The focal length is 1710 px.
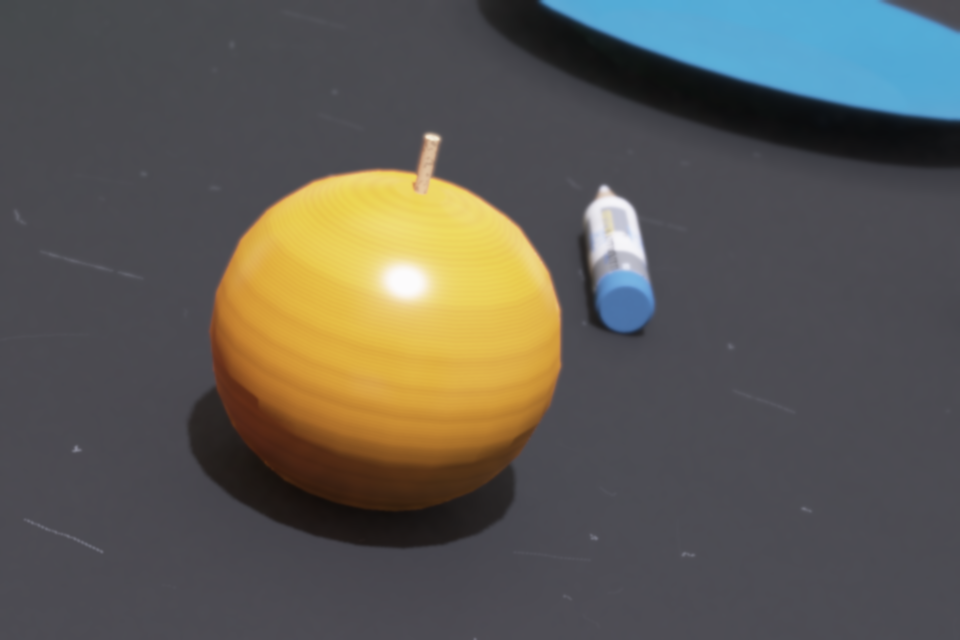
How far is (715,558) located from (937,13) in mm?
645

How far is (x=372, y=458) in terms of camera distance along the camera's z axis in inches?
11.29

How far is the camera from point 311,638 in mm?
273

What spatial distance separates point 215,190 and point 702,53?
0.298 metres

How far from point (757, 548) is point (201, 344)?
122 millimetres

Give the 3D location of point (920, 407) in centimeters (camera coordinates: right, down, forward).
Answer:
(10.7, 2.1, 41.5)

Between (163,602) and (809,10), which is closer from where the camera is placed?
(163,602)

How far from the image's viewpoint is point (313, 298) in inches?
11.13

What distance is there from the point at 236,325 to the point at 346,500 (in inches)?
1.44

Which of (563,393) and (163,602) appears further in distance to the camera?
(563,393)

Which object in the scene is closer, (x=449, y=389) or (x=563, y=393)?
(x=449, y=389)

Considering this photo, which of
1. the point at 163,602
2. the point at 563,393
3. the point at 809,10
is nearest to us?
the point at 163,602

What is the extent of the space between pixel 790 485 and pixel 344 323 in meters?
0.124

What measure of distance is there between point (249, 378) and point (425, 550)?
1.79 inches

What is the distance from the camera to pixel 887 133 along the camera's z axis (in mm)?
650

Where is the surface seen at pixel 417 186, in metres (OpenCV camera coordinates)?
(-0.011, -0.023, 0.298)

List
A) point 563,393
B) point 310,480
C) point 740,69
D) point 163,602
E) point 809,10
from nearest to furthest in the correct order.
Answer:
1. point 163,602
2. point 310,480
3. point 563,393
4. point 740,69
5. point 809,10

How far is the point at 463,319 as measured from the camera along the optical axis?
284 millimetres

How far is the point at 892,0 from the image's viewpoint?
90.9cm

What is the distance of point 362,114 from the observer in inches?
20.69

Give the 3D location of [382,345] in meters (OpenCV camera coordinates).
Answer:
(-0.016, 0.004, 0.280)

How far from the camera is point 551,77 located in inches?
24.17

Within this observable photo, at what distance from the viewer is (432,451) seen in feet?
0.943
